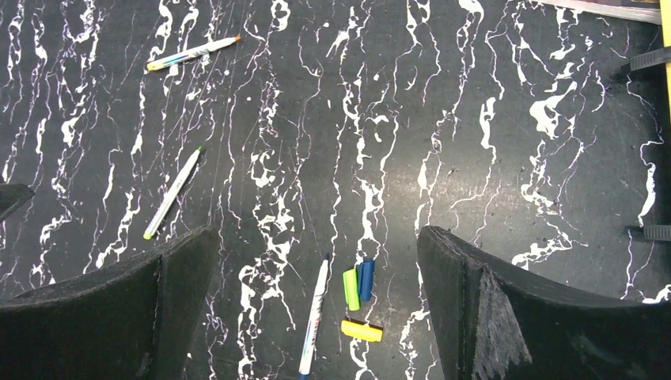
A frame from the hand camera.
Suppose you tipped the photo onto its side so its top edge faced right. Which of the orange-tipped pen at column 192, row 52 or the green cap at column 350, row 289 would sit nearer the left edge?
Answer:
the green cap
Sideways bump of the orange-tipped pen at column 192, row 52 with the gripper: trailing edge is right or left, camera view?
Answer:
right
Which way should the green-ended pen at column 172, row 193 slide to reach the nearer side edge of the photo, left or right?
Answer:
left
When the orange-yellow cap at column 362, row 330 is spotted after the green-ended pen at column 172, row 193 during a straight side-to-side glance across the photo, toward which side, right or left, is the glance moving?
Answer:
right
